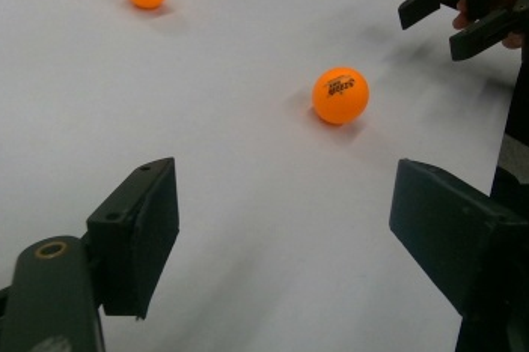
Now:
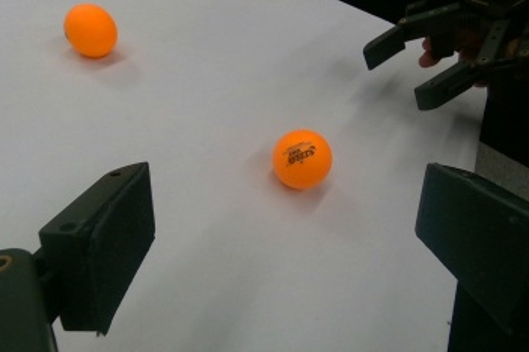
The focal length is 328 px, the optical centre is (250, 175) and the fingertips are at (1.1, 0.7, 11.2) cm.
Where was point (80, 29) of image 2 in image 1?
out of view
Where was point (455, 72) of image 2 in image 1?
[492, 20]
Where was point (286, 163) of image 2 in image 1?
[327, 94]
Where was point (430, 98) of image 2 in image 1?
[464, 48]
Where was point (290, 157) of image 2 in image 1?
[330, 88]
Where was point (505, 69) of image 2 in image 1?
out of view
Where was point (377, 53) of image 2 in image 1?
[412, 11]
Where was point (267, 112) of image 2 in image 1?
[305, 62]
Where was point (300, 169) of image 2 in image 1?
[340, 100]
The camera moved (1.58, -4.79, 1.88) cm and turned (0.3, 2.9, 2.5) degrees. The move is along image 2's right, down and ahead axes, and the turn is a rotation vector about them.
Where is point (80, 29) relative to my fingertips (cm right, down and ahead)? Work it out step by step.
In image 1: out of view, so can't triangulate
Depth ≈ 25.6 cm
Right of the camera ≈ -13.4 cm
Down from the camera ≈ -11.6 cm
Offset = (right, down, depth) − fingertips = (-13.4, -11.6, 25.6) − (1.1, 0.7, 11.2) = (-14.5, -12.3, 14.4) cm
Would the fingertips close on that exact spot? no
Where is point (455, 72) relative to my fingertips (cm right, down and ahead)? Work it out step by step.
In image 1: (492, 20)
Lens distortion: small
Corrected for the turn = (492, 20) rotated by (-0.3, -2.9, -2.5) degrees = (460, 18)
Disparity in y = 18 − 72 = -54 px
Pixels from centre = 18 − 175 = -157 px
Depth = (focal length × move down − pixels from centre × move ahead) ÷ disparity = (328 × (-4.79) − (-157) × 1.88) ÷ (-54) = (-1571.12 − (-295.16)) ÷ (-54) = -1275.96 ÷ (-54) = 23.6 cm
Right of the camera ≈ 15.0 cm
Down from the camera ≈ -7.5 cm
Offset = (right, down, depth) − fingertips = (15.0, -7.5, 23.6) − (1.1, 0.7, 11.2) = (13.9, -8.2, 12.4) cm
Would the fingertips close on that exact spot? no
